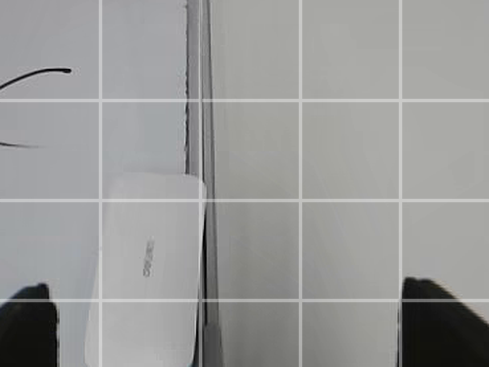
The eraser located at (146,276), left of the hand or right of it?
Left
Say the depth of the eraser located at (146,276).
14.8 inches
